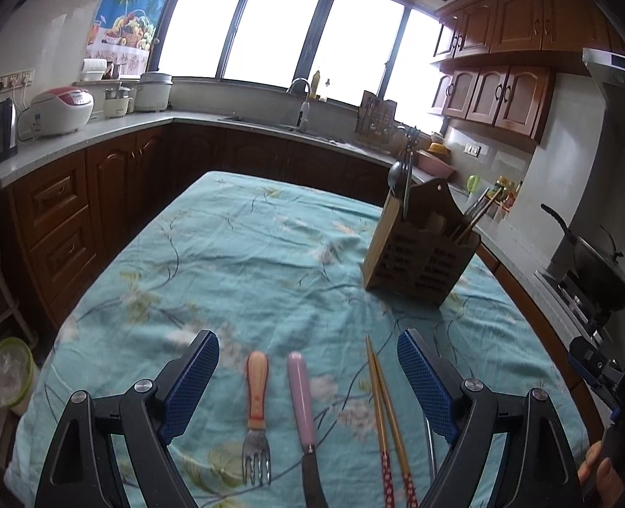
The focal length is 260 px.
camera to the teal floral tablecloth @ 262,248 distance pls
~0.411m.
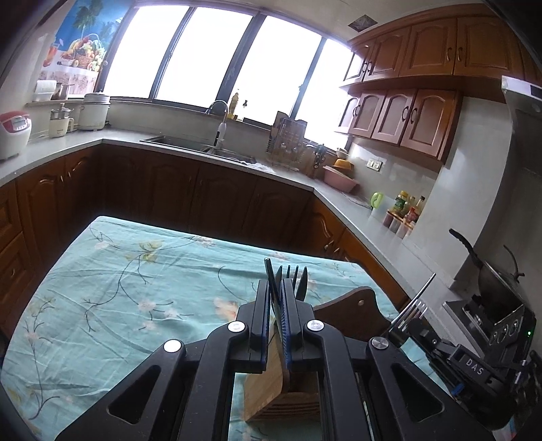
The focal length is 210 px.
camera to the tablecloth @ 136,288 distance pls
~0.280m.
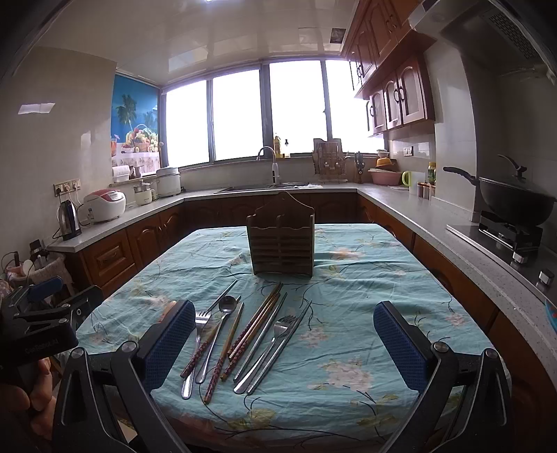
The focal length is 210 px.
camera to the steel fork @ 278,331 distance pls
~0.301m.
